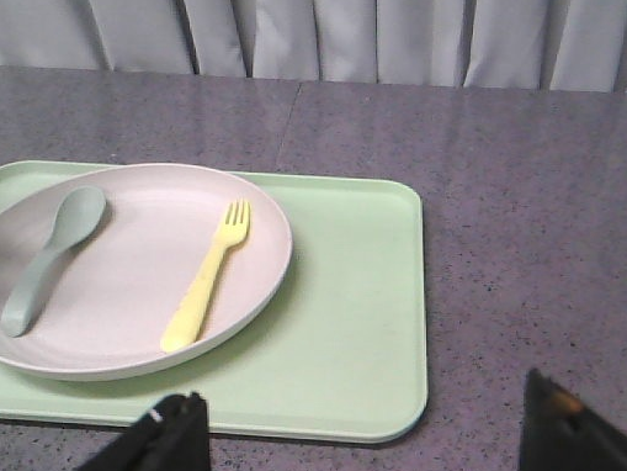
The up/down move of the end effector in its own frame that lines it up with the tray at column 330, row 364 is 12.0 cm down.
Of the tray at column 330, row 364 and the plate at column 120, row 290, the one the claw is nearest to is the tray.
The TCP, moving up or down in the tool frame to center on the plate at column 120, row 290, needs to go 9.6 cm down.
